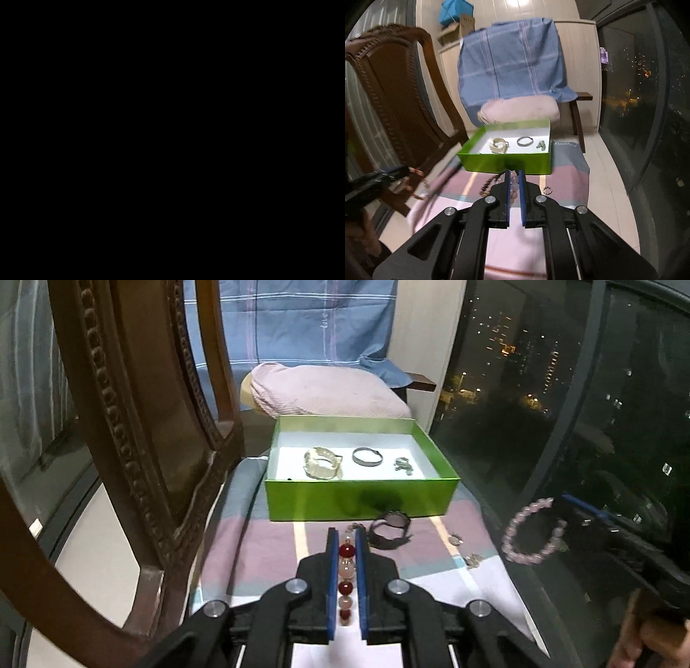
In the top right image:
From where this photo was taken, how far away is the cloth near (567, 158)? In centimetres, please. 38.1 cm
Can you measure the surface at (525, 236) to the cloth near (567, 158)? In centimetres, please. 25.6 cm
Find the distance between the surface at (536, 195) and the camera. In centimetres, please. 8.4 cm
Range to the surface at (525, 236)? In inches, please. 8.4 in
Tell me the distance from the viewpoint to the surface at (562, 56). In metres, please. 0.914 m
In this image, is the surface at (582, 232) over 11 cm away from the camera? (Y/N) N
